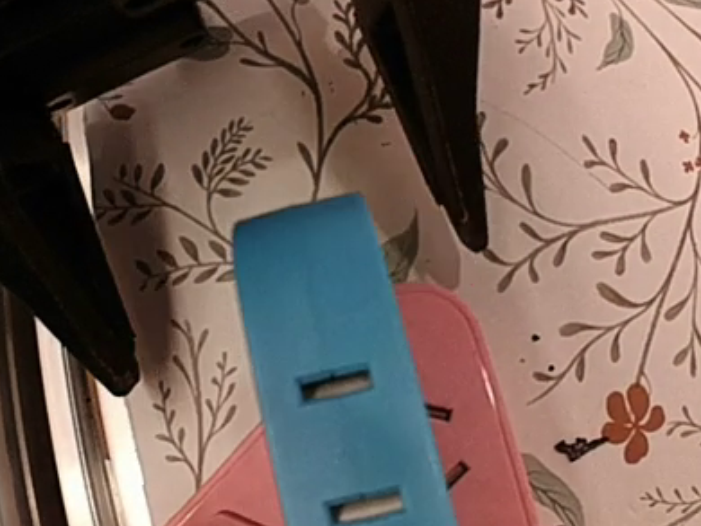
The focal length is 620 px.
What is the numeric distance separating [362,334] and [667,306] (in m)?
0.12

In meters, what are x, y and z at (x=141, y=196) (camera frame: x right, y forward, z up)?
(-0.059, 0.166, 0.019)

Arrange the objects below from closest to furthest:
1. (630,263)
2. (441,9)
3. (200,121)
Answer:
(441,9), (630,263), (200,121)

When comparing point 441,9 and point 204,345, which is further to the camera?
point 204,345

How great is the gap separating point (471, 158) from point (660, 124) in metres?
0.08

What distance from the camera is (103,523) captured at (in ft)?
0.46

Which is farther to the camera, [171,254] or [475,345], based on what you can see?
[171,254]

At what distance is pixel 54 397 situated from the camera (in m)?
0.15

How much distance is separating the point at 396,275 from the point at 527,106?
65 millimetres

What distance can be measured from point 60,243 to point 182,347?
1.60 inches

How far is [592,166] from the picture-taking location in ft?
0.53

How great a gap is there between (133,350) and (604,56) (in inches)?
6.43

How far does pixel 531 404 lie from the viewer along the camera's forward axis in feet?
0.47

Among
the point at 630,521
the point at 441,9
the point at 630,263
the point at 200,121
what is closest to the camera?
the point at 441,9

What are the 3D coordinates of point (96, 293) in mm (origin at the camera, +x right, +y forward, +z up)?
(-61, 139, -8)

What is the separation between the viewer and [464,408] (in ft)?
0.38

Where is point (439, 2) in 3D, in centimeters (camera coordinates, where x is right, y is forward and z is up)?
(1.7, 10.5, 4.8)

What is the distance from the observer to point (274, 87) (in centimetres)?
17.6

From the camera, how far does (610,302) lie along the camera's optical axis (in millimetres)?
149

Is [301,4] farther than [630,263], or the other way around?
[301,4]

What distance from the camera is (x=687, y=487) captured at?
131 millimetres

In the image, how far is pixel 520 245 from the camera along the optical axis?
155 mm

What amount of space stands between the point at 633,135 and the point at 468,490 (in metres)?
0.12
